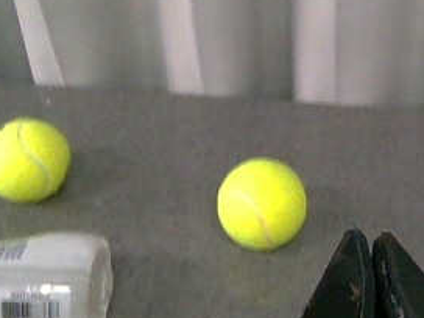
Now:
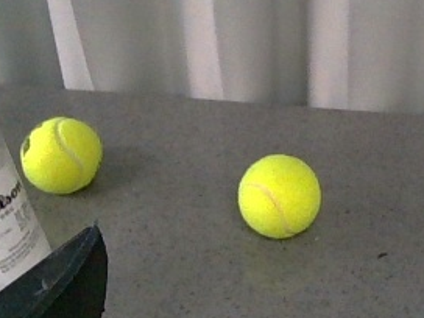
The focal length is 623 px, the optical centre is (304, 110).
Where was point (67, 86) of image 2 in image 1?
[37, 81]
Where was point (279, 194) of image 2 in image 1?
[262, 203]
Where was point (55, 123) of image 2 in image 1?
[18, 127]
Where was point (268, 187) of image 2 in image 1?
[250, 196]
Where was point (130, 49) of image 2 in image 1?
[102, 42]
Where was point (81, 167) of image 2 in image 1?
[47, 174]
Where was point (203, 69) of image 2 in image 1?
[182, 64]
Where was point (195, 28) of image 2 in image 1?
[171, 20]
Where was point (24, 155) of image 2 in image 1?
out of view
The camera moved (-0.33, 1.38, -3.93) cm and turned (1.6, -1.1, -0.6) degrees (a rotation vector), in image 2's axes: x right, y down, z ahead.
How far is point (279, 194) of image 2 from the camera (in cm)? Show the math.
Same point in image 1: (262, 203)
Lens distortion: small
Corrected for the turn = (262, 203) rotated by (-1.6, 1.1, 0.6) degrees = (273, 220)
Parallax in y = 220 − 194 = 26 px
Pixels from centre = 220 − 110 = 110 px
Depth = (focal length × move down − pixels from centre × move ahead) / parallax = (623 × 1.38 − 110 × (-3.93)) / 26 = (859.74 − (-432.3)) / 26 = 1292.04 / 26 = 49.7 cm
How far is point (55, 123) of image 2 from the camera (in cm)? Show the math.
Same point in image 1: (18, 127)
Lens distortion: small
Corrected for the turn = (18, 127) rotated by (-1.6, 1.1, 0.6) degrees = (32, 141)
Parallax in x = 32 − 55 = -23 px
Pixels from centre = 32 − 304 = -272 px
Depth = (focal length × move right − pixels from centre × move ahead) / parallax = (623 × (-0.33) − (-272) × (-3.93)) / (-23) = (-205.59 − 1068.96) / (-23) = -1274.55 / (-23) = 55.4 cm
